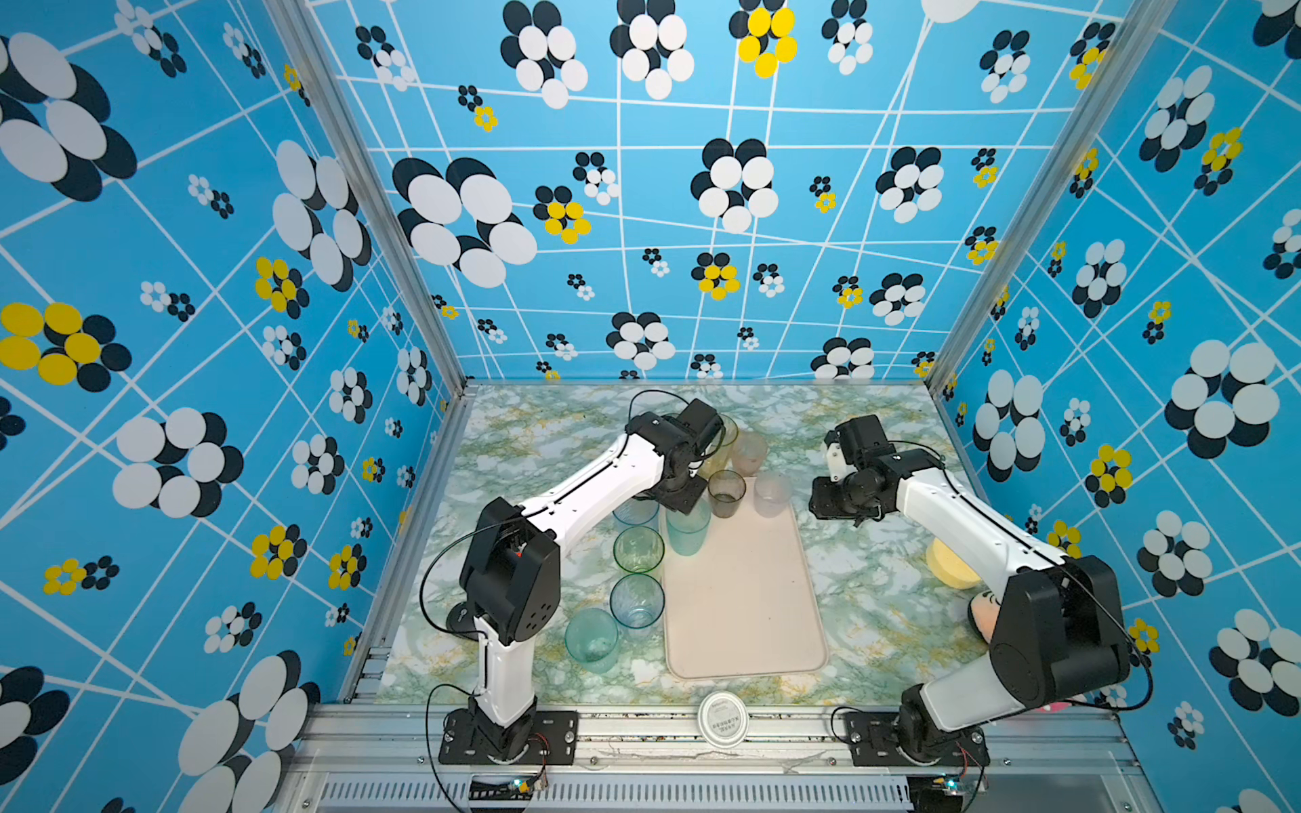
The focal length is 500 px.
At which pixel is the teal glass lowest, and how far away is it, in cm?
(593, 638), 83.9 cm
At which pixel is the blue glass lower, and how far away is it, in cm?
(636, 606), 86.0 cm
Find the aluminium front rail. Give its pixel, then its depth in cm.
(665, 761), 73.8 cm
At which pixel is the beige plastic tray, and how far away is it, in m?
(734, 607), 0.877 m
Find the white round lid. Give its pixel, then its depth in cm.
(724, 719), 71.5 cm
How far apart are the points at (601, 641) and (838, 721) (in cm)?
39.6
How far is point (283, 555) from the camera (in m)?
0.718
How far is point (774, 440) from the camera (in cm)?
111.9
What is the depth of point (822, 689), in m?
0.800
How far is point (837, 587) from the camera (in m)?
0.906
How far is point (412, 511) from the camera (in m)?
1.064
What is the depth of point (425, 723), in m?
0.737
